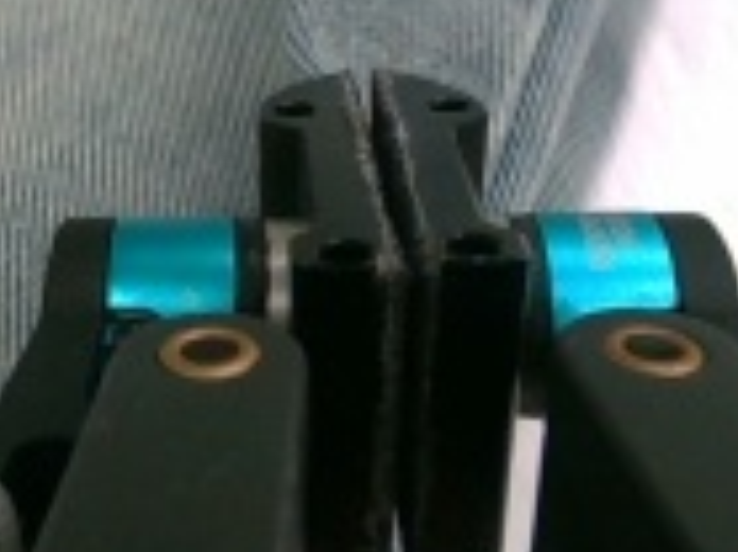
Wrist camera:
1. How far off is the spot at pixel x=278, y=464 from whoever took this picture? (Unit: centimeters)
6.7 cm
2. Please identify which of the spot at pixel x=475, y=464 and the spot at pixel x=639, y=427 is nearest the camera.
The spot at pixel x=639, y=427
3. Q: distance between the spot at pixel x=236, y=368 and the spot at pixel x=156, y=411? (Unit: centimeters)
0.7 cm
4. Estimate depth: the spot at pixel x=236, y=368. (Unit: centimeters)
7.6 cm
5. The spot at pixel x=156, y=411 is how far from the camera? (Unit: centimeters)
7.2 cm
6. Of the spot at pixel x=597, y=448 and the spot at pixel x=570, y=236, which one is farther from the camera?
The spot at pixel x=570, y=236
